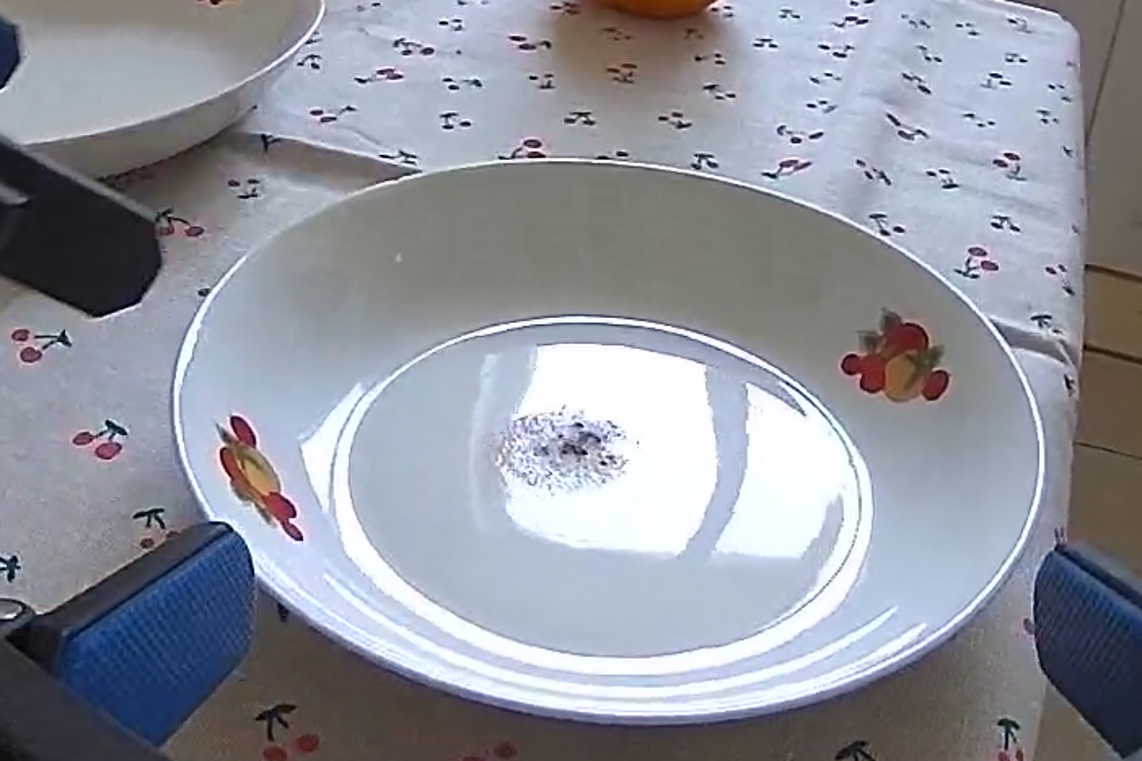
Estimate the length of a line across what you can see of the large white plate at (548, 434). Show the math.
Physical span ≈ 17.2 cm
Opposite edges: (176, 422), (1044, 461)
Span in the image = √((1044 − 176)² + (461 − 422)²) = 869 px
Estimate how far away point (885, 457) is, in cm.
27.1
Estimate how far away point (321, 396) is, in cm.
26.6
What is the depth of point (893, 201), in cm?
39.3
